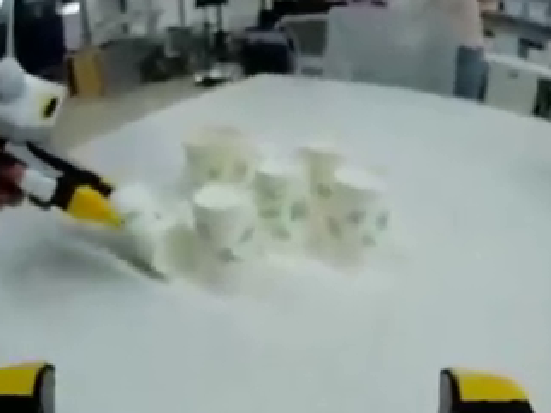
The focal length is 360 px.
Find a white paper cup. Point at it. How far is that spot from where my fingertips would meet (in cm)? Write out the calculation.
Where the fingertips would meet: at (272, 360), depth ≈ 12.8 cm
White paper cup: at (226, 223), depth ≈ 28.8 cm
Ahead = object depth - fingertip depth = 28.8 - 12.8 = 16.0 cm
Right of the fingertips ≈ -2.4 cm
Down from the fingertips ≈ -4.6 cm
Distance = sqrt(ahead^2 + right^2 + down^2) = sqrt(16.0^2 + (-2.4)^2 + (-4.6)^2) = 16.8 cm
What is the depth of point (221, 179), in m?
0.431
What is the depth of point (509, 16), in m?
3.109
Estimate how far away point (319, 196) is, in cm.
32.9
